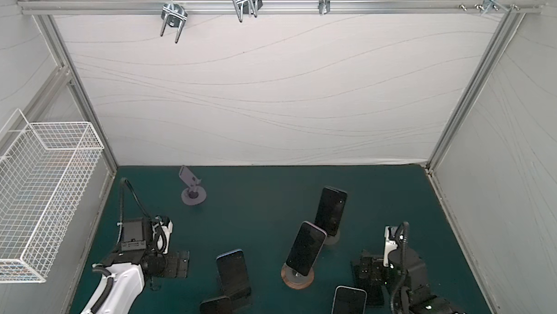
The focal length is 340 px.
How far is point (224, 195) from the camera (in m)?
1.142
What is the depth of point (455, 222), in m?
1.151
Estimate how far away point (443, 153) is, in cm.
120.8
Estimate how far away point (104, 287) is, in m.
0.547
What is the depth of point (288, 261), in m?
0.907
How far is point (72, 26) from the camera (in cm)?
89.2
